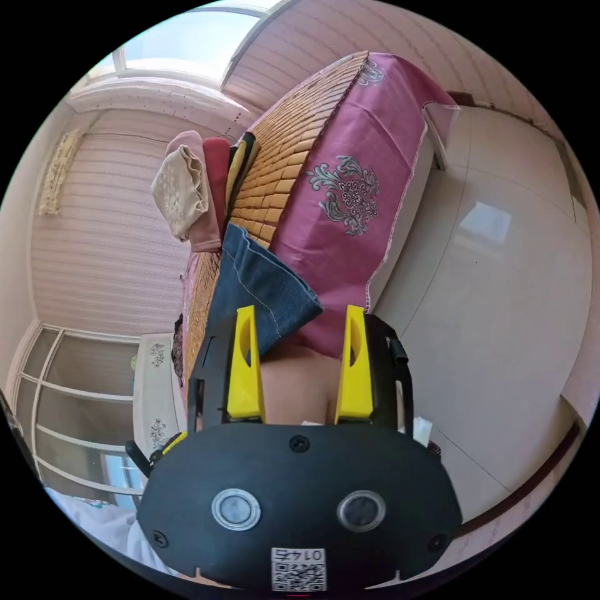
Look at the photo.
Prompt: Give me the range from the camera to the point at column 420, row 294. Report lengths in mm. Just the number.
Response: 526

Prompt: Give me the range from the camera to the point at column 159, row 261. Report lengths in mm. Just the number.
Response: 1669

Prompt: Give me the range from the camera to the point at column 196, row 341. Report lengths in mm. Just the number.
Response: 743

Prompt: Give me the range from the camera to the point at column 237, row 169. Report lengths in mm. Just the number.
Response: 385

Prompt: Give me the range from the camera to the point at column 280, row 164. Report lengths in mm. Just the number.
Response: 243

Prompt: Give me the range from the camera to the point at column 165, row 193. Report lengths in mm. Just the number.
Response: 367

